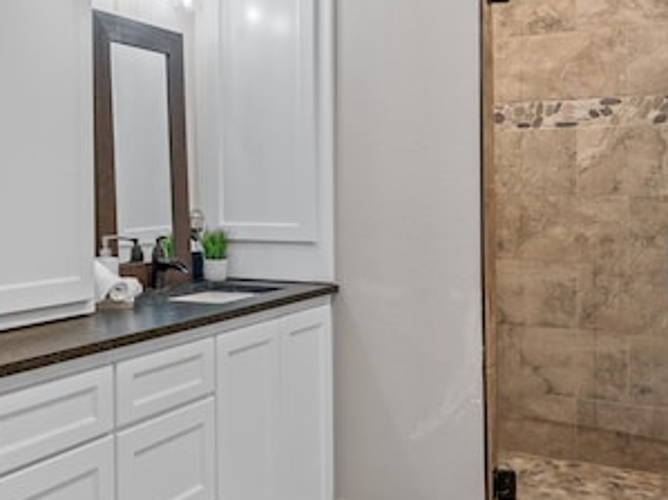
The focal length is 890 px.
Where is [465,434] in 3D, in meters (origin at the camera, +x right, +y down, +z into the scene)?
(0.43, 0.62, 3.12)

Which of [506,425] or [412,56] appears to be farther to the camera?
[506,425]

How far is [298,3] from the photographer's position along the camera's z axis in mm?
3219

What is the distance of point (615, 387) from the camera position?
162 inches

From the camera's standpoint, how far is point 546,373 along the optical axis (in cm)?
425

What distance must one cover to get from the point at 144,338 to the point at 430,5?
162 cm

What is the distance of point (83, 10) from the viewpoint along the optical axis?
2306 mm

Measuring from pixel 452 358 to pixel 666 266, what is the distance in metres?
1.32

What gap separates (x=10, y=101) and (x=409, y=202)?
4.97 feet

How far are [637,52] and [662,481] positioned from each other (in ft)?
5.89

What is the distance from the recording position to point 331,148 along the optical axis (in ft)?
10.6

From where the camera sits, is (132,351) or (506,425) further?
(506,425)

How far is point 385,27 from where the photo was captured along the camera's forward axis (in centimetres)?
314

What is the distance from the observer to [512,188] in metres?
4.22

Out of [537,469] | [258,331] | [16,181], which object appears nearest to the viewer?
[16,181]

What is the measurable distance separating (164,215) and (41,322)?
40.7 inches

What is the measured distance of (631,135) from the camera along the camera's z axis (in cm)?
398

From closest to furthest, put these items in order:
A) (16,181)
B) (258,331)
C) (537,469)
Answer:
(16,181), (258,331), (537,469)

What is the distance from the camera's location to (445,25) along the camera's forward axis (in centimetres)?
306

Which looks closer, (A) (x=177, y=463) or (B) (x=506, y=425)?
(A) (x=177, y=463)

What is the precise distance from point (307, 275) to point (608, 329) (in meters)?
1.55

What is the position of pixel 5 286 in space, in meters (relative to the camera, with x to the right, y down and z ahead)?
(-0.79, 0.09, 2.08)

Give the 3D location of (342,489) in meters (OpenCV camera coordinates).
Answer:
(0.02, 0.87, 3.30)
